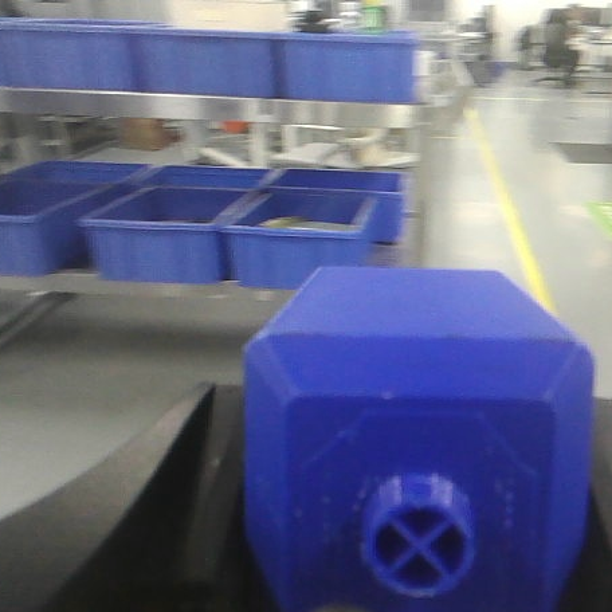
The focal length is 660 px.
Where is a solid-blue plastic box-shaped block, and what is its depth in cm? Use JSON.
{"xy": [419, 399], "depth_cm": 7.6}
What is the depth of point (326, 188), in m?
2.15
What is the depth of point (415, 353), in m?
0.08
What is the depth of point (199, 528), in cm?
8.3
